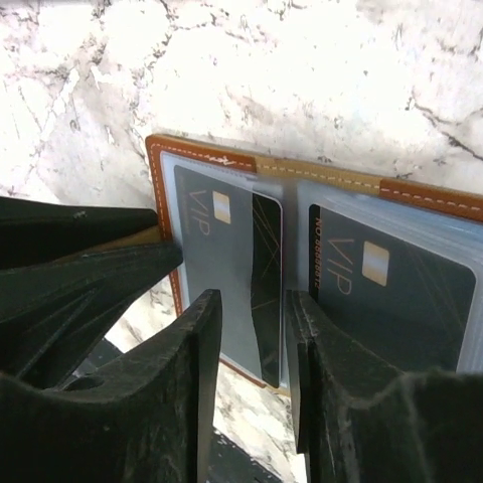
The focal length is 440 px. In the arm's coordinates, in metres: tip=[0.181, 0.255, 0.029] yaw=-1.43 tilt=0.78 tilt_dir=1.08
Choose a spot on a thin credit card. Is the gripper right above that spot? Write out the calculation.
Thin credit card: at (391, 291)
Where the gripper would land: (277, 283)
Gap right in the image: about 0.043 m
Gap up in the image: about 0.013 m
Image right, in the arm's axes = (cos(yaw), sin(yaw)) = (cos(-1.43), sin(-1.43)) = (0.140, -0.990)
Image up, in the arm's axes = (-sin(yaw), cos(yaw)) = (0.990, 0.140)
Move = gap right * image right + gap up * image up = 0.043 * (0.140, -0.990) + 0.013 * (0.990, 0.140) = (0.019, -0.041) m
Target = tip + move = (0.181, 0.255) + (0.019, -0.041) = (0.200, 0.214) m
Distance to move = sqrt(0.019^2 + (-0.041)^2) = 0.045 m
Lined up (within 0.02 m)? 0.045 >= 0.02, so no
